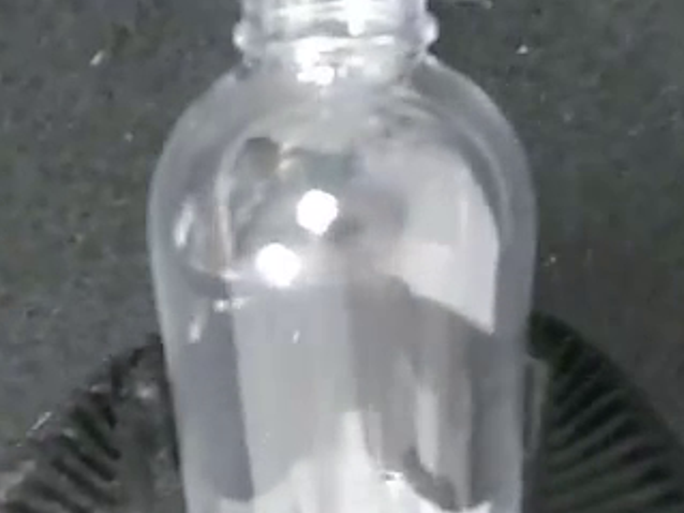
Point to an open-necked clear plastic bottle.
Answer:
(337, 220)

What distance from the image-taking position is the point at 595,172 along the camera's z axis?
0.12 m

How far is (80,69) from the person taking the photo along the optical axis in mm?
117

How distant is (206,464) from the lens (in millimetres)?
115

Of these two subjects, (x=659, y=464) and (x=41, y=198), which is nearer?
(x=659, y=464)

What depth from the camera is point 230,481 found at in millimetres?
115

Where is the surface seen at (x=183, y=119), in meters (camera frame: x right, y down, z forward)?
(-0.019, -0.017, 0.119)

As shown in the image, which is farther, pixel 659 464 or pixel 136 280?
pixel 136 280

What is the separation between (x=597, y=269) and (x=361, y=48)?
47 mm

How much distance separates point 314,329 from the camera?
10.8cm

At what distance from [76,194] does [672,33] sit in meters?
0.08

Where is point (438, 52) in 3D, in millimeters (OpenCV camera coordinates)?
(12, -24, 116)

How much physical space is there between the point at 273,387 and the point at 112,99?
0.132ft

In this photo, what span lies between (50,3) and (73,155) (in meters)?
0.02

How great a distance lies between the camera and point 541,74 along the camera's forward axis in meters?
0.12

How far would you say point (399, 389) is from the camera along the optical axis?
0.11 meters

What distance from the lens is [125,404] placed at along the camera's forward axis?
11.4 centimetres

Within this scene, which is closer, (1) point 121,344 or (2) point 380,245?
(2) point 380,245
